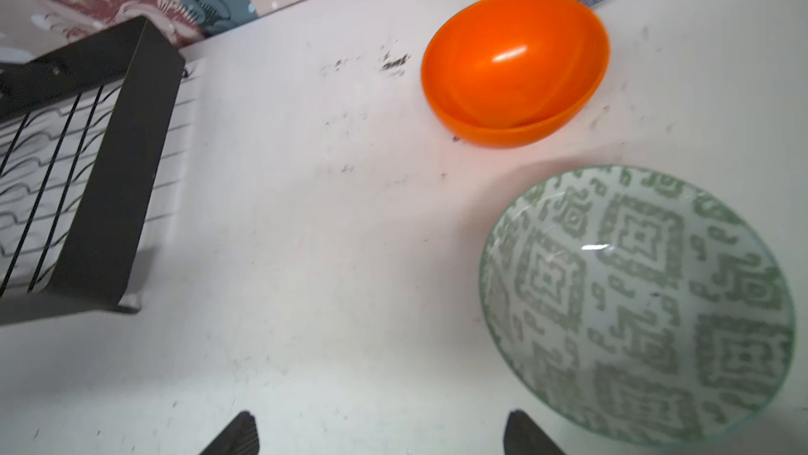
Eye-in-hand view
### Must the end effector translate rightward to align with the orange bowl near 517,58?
Yes

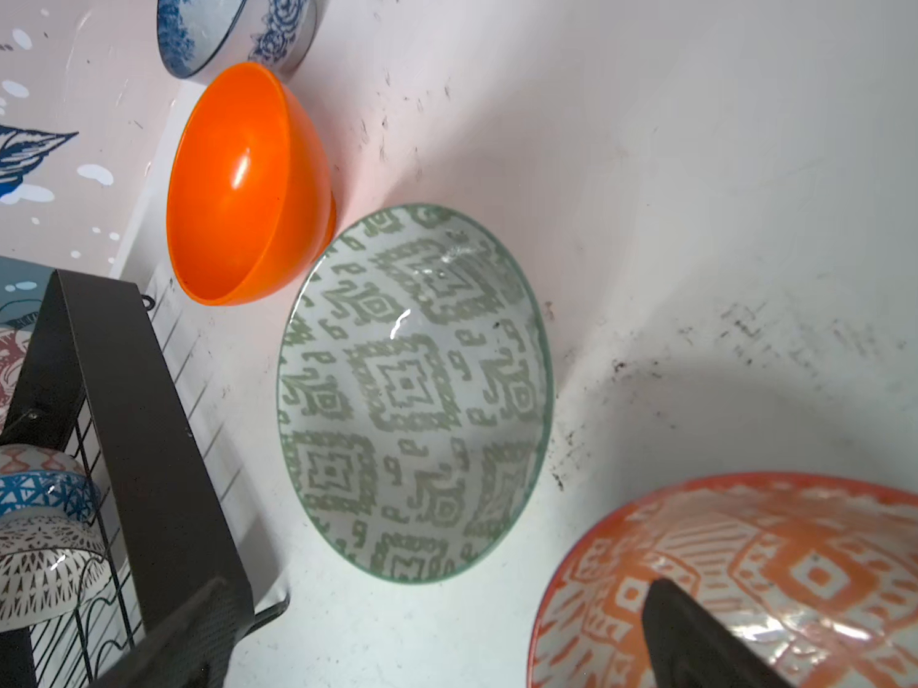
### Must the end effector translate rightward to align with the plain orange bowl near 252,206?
No

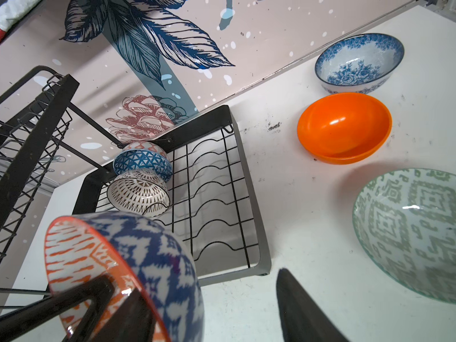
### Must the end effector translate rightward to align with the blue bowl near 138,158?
No

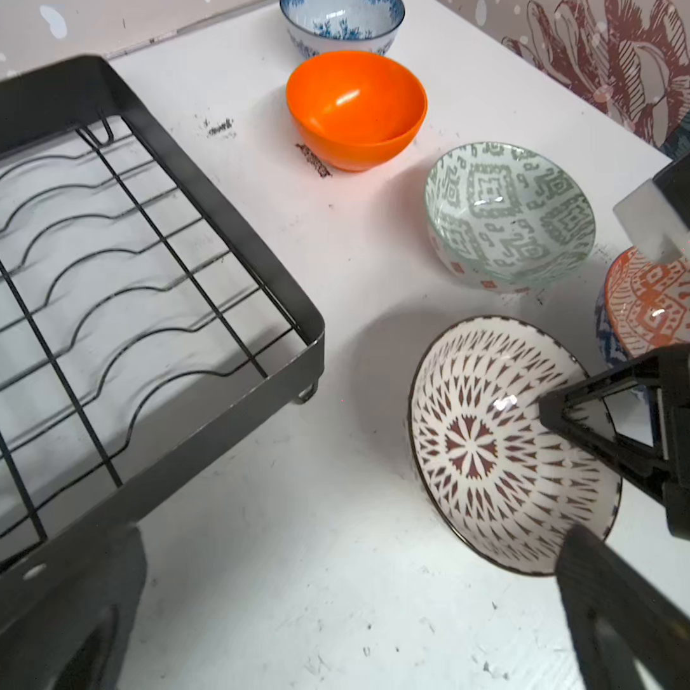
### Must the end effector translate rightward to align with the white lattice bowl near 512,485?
Yes

